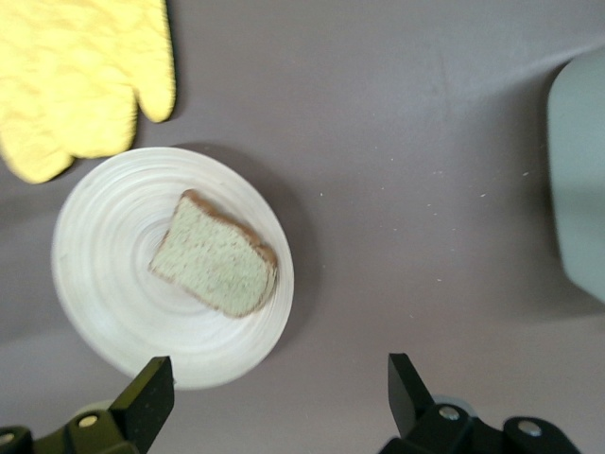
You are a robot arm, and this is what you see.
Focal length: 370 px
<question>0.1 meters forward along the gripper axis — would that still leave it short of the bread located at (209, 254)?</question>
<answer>Yes</answer>
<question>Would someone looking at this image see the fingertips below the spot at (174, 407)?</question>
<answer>No</answer>
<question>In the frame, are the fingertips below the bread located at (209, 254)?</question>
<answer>Yes</answer>
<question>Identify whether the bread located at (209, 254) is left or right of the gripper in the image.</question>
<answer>left</answer>
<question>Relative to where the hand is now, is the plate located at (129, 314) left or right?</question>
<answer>left</answer>
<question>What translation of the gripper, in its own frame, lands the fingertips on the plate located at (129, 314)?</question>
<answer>0.214 meters to the left; 0.086 meters down; 0.300 meters forward</answer>
